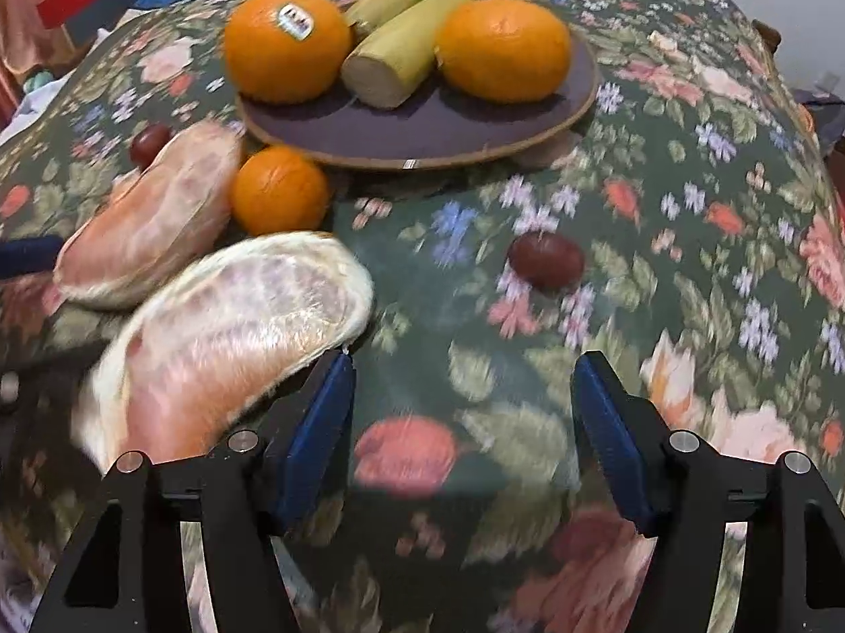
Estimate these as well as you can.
farther item, the flowered cloth located at (x=470, y=553) vs the dark plate located at (x=444, y=126): the dark plate
required jaw opening for the small dark red fruit located at (x=545, y=259): 26mm
measured distance the dark plate located at (x=444, y=126) to the small dark red fruit located at (x=545, y=259): 85mm
